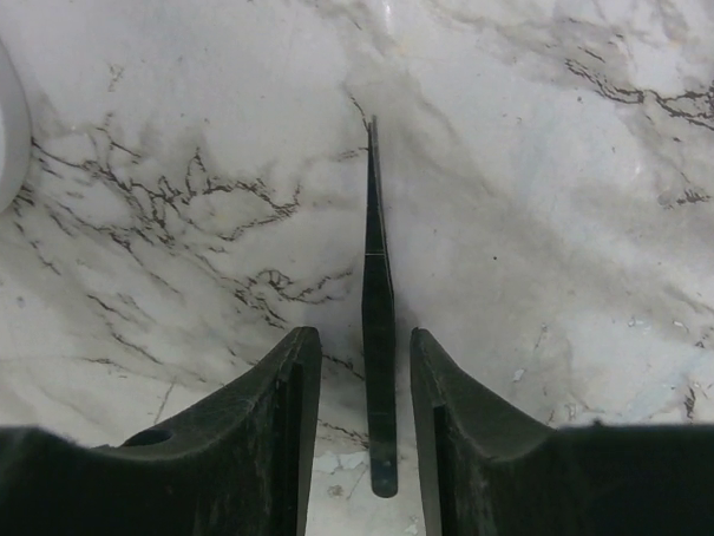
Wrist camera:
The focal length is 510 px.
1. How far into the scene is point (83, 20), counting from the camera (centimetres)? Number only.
13.0
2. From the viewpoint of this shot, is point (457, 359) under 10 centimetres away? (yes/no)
no
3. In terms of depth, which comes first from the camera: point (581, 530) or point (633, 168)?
point (581, 530)
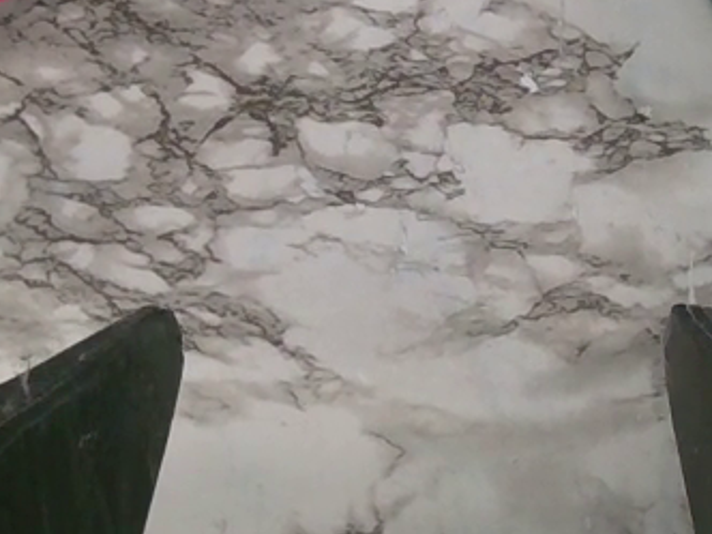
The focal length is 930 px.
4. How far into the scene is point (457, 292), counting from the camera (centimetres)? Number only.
36.3
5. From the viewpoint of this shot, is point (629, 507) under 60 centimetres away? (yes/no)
yes
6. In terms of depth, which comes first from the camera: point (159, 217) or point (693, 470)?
point (693, 470)
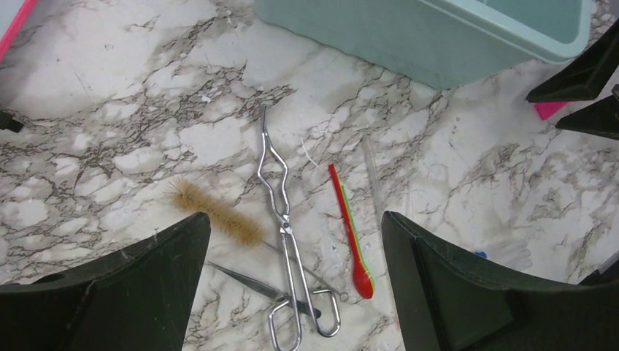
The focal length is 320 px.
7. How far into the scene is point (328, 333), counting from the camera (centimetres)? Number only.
31.7
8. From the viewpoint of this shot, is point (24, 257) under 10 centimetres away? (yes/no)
no
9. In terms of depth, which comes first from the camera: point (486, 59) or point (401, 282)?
point (401, 282)
